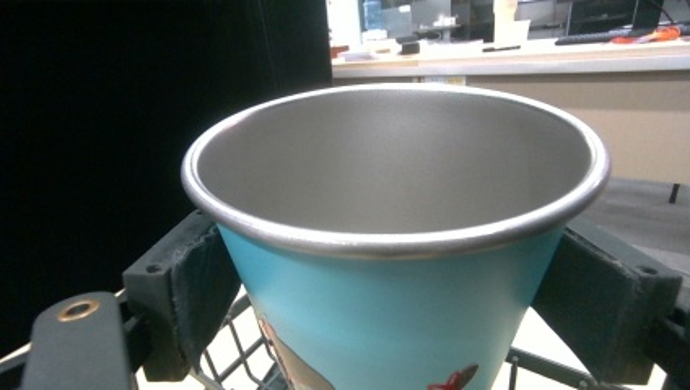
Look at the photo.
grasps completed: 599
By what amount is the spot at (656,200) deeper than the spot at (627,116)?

By about 54.1 cm.

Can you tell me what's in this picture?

A light blue cup with a silver rim is held between two dark gripper jaws, with a cluttered desk in the background and a large black area on the left.

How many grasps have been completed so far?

599 grasps

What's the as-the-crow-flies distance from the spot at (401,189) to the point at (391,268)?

Looks like 9.2 cm.

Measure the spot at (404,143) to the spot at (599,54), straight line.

approx 142.2 cm

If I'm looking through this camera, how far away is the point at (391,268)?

Roughly 5.0 cm.

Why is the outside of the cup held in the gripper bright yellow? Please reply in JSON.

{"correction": "The outside of the cup isn't yellow; it is light blue."}

